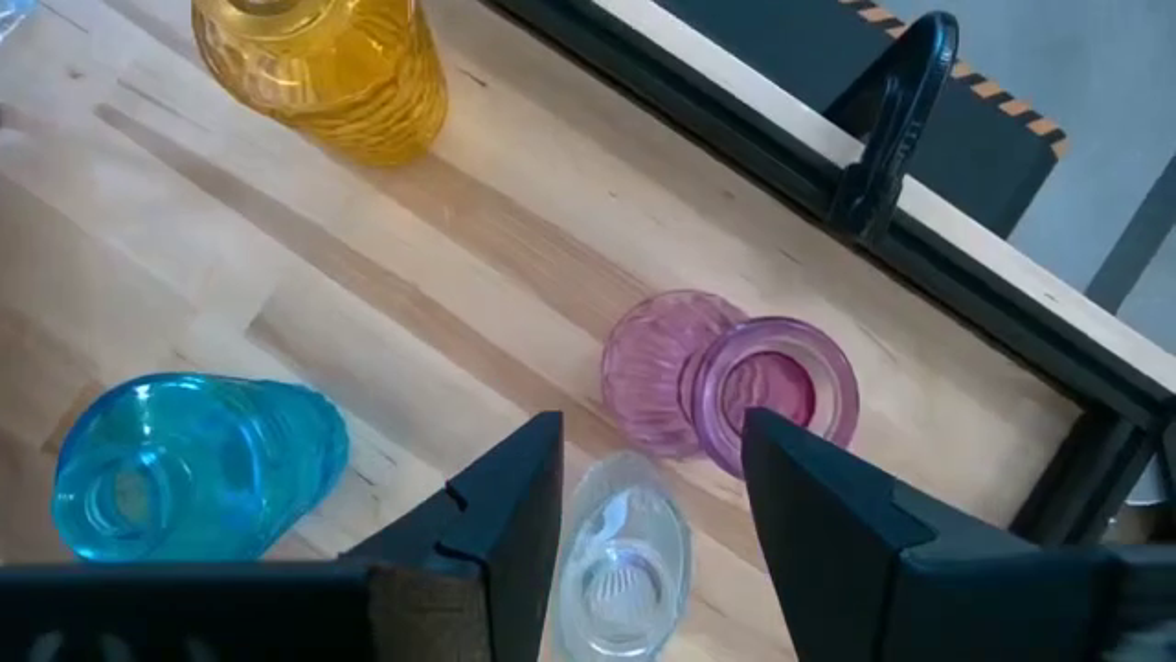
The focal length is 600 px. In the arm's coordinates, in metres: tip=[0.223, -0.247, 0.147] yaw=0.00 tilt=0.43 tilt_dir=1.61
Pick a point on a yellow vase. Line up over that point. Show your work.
Yellow vase: pixel (327, 63)
Going straight down, the gripper lands at: (629, 400)
Error right in the picture ~ -0.096 m
Error up in the picture ~ 0.106 m
Picture right, in the arm's axes = (cos(yaw), sin(yaw)) = (cos(0.00), sin(0.00)) = (1.000, 0.000)
Picture up, in the arm's axes = (-sin(yaw), cos(yaw)) = (0.000, 1.000)
Move = error right * picture right + error up * picture up = -0.096 * (1.000, 0.000) + 0.106 * (0.000, 1.000) = (-0.096, 0.106) m
Goal = tip + move = (0.223, -0.247) + (-0.096, 0.106) = (0.127, -0.141) m
Distance to move = sqrt((-0.096)**2 + 0.106**2) = 0.143 m
Lined up already (within 0.02 m)? 0.143 >= 0.02, so no
